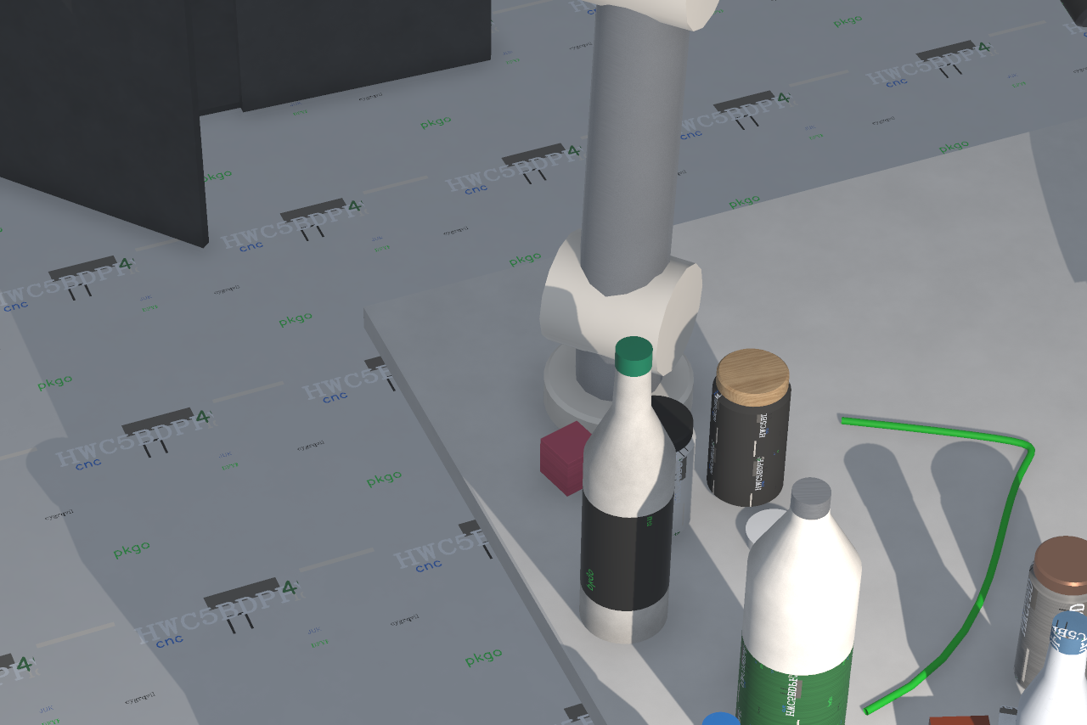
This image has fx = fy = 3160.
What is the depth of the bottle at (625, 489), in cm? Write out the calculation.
Actual span ≈ 7.4 cm
Edges: (583, 488), (673, 491)
Span in pixels = sqrt((673 - 583)^2 + (491 - 488)^2) = 90 px
Distance = focal length * actual span / span in pixels = 3160 * 7.4 / 90 = 259.8 cm
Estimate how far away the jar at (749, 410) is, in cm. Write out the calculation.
Actual span ≈ 14.5 cm
Edges: (742, 506), (755, 349)
Span in pixels = sqrt((755 - 742)^2 + (506 - 349)^2) = 158 px
Distance = focal length * actual span / span in pixels = 3160 * 14.5 / 158 = 290.0 cm
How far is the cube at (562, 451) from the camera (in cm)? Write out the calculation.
Actual span ≈ 5.5 cm
Edges: (557, 486), (567, 425)
Span in pixels = sqrt((567 - 557)^2 + (486 - 425)^2) = 62 px
Distance = focal length * actual span / span in pixels = 3160 * 5.5 / 62 = 280.3 cm
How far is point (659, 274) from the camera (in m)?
2.78
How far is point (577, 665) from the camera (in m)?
2.66
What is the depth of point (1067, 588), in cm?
254.6
